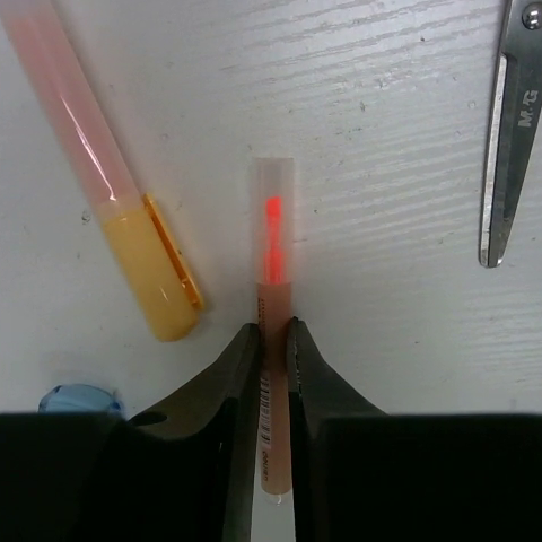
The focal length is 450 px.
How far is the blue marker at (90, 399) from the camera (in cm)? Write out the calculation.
Real size ≈ 2.6 cm
Edges: (42, 396), (121, 402)
Size in pixels = √((121 − 42)² + (402 − 396)²) = 79 px
Depth = focal length × real size / size in pixels = 450 × 2.6 / 79 = 14.8 cm
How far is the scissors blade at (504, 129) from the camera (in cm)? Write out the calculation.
Real size ≈ 1.3 cm
Edges: (487, 127), (534, 135)
Size in pixels = √((534 − 487)² + (135 − 127)²) = 48 px
Depth = focal length × real size / size in pixels = 450 × 1.3 / 48 = 12.2 cm
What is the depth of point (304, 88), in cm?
13.3
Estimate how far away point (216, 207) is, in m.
0.142
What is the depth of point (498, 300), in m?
0.143
